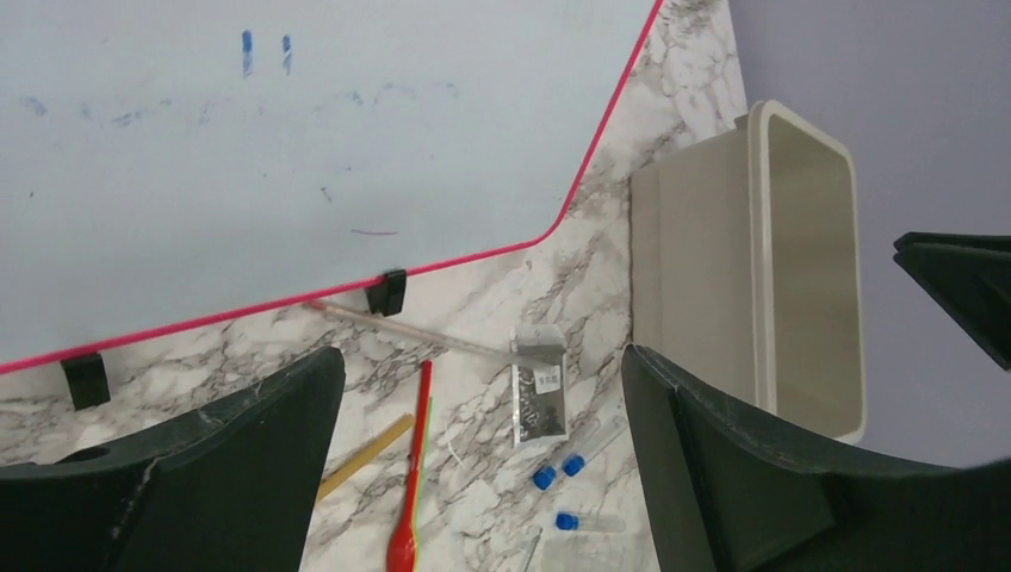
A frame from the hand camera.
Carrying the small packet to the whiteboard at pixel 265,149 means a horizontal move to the left in the frame.
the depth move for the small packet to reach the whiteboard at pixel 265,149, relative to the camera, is closer
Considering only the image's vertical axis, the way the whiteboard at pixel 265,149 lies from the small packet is up.
